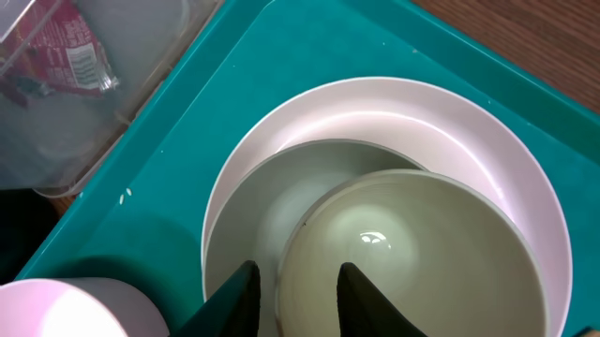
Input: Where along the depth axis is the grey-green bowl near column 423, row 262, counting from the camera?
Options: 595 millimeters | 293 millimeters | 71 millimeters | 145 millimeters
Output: 145 millimeters
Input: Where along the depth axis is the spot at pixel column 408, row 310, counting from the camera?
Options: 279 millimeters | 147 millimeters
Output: 147 millimeters
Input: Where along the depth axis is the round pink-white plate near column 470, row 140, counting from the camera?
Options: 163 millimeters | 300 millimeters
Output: 163 millimeters
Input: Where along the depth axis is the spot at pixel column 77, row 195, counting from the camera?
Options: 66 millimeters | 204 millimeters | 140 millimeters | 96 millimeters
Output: 204 millimeters
